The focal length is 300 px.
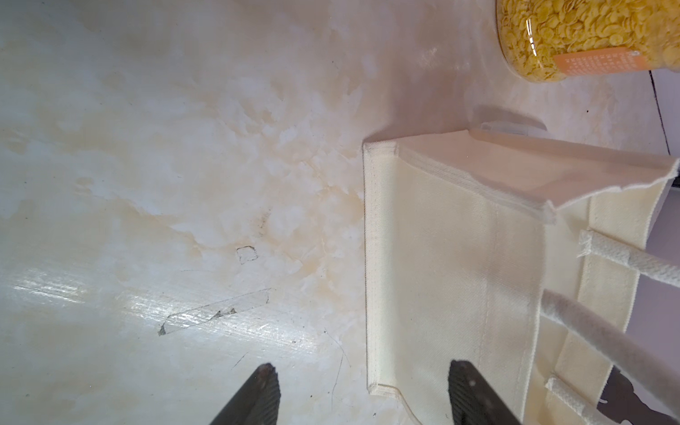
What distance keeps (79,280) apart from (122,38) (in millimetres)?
122

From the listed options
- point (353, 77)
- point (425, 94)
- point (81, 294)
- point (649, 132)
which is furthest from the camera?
point (649, 132)

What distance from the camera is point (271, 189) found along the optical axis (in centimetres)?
21.1

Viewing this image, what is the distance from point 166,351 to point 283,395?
102mm

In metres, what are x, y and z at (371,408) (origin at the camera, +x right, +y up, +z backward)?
(0.033, -0.190, -0.309)

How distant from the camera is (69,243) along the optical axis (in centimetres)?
16.8

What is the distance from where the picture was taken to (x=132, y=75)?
16.4 centimetres

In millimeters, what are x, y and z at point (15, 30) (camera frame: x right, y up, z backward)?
(-142, 75, -143)

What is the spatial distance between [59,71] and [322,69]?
0.136 metres

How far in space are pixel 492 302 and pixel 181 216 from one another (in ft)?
0.603

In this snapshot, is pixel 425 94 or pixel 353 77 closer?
pixel 353 77

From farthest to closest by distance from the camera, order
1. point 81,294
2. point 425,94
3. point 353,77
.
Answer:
1. point 425,94
2. point 353,77
3. point 81,294

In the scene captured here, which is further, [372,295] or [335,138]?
[372,295]

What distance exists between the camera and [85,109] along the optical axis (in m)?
0.159

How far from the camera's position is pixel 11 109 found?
148 mm

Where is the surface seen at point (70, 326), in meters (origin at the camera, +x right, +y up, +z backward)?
(-0.148, -0.059, -0.177)

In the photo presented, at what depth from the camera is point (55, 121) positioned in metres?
0.155

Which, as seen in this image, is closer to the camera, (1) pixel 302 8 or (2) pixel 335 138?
(1) pixel 302 8

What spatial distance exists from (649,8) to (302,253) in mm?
286

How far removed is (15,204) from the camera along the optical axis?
0.156m

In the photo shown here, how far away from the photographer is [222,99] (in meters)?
0.185

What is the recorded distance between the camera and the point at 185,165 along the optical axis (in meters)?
0.184

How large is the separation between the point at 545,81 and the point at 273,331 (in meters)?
0.345
